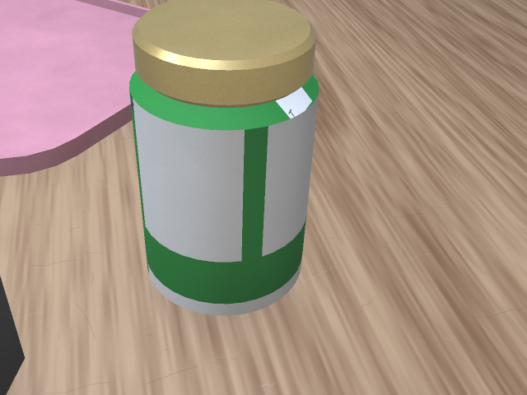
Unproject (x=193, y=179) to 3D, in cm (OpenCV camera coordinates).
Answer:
(-2.2, -0.6, 19.4)

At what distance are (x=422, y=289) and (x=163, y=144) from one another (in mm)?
126

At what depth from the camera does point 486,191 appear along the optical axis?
1.018 ft

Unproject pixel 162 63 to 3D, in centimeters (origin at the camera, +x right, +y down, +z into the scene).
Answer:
(-2.9, -3.8, 17.8)

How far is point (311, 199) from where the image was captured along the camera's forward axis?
0.30 metres

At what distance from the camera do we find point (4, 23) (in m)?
0.45

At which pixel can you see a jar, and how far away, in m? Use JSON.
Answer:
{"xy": [224, 149], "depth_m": 0.186}

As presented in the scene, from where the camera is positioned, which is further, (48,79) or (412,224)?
(48,79)

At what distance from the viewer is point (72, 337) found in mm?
227

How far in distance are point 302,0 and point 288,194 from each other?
35.4 centimetres

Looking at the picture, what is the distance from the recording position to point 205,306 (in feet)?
0.75

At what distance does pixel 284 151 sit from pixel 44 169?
0.537 ft

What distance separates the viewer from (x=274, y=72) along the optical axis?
17.9 cm

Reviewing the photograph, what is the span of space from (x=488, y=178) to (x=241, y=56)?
0.623 ft

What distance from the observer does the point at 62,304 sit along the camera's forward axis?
9.44 inches

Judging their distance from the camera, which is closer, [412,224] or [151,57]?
[151,57]

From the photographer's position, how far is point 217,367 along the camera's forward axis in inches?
8.61

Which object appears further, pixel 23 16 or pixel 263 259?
pixel 23 16
